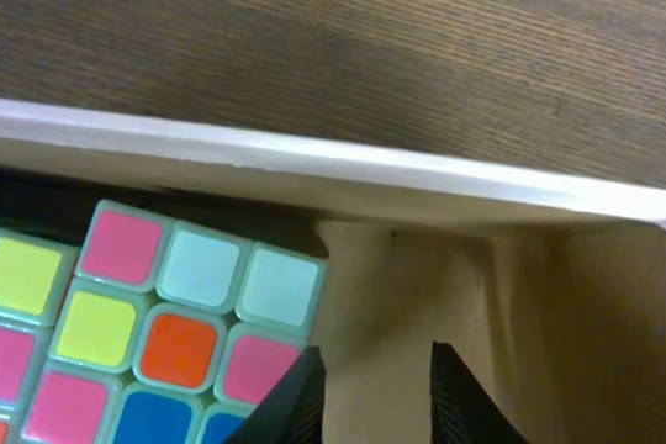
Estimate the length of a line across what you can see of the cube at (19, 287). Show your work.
Physical size ~ 1.8 cm
Endpoints: (12, 317), (32, 237)
Apparent size = sqrt((32 - 12)**2 + (317 - 237)**2) = 82 px
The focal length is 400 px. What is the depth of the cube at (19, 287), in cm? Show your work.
Depth = focal length * physical size / apparent size = 400 * 1.8 / 82 = 8.8 cm
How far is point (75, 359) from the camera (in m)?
0.089
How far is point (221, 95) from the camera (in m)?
0.156
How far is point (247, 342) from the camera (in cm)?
9.6
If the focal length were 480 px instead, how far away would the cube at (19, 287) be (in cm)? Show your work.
Depth = focal length * physical size / apparent size = 480 * 1.8 / 82 = 10.5 cm
